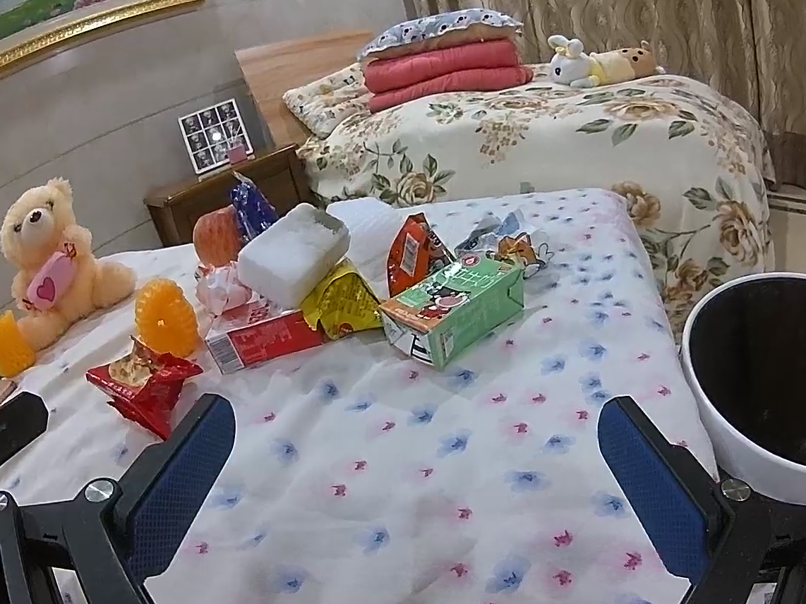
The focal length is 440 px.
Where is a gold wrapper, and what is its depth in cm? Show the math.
Pixel: (342, 303)
Edge pixels: (320, 281), (358, 331)
Size in pixels = √((358 - 320)² + (331 - 281)²) = 63 px
True size ≈ 4.2 cm
Distance from the camera = focal length · true size / size in pixels = 440 · 4.2 / 63 = 29.3 cm
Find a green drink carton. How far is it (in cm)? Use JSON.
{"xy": [452, 307], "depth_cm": 24.8}
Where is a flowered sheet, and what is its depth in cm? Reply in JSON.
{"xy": [406, 494], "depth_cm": 17.8}
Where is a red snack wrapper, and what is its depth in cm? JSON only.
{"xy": [145, 381], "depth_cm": 23.8}
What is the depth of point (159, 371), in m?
0.247
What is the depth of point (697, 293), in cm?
76.4
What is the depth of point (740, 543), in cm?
4.7
